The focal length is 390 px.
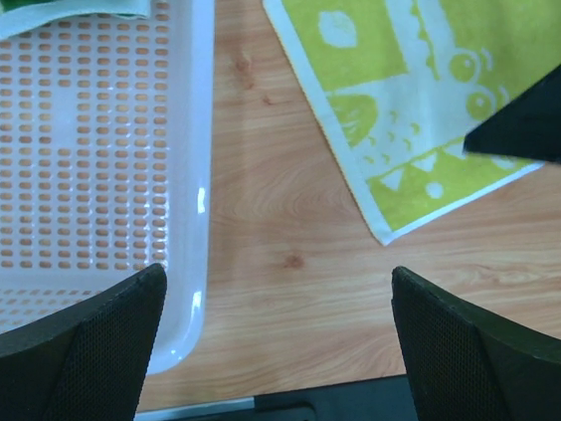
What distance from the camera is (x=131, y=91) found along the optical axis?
12.78 inches

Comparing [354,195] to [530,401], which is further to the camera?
[354,195]

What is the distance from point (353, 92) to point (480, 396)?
29.5cm

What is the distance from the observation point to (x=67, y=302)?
0.304 m

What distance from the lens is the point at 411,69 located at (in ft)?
1.117

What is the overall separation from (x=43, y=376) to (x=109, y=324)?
0.028 metres

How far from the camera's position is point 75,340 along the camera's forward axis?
0.082 metres

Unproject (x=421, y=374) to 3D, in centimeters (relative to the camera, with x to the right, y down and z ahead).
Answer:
(4.2, 5.0, 11.5)

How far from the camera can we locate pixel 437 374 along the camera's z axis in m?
0.104

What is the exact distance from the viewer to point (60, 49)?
0.320m

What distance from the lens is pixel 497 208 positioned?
0.348 metres

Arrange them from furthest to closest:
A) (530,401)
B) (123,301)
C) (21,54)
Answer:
(21,54) > (123,301) > (530,401)

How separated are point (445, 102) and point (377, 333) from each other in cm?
21.5

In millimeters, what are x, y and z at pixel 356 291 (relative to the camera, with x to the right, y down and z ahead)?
(68, 72, 345)

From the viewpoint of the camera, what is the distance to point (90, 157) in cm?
32.4

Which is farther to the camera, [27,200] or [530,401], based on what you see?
[27,200]

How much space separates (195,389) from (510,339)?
0.318 meters

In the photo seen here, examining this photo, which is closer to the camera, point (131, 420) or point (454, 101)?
point (131, 420)

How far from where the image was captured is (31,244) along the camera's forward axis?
0.323m

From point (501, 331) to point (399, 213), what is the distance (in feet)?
0.869

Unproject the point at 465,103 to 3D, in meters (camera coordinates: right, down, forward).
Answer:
(0.163, -0.095, 0.343)

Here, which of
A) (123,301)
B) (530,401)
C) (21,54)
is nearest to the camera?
(530,401)

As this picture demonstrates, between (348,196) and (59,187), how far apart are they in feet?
0.807
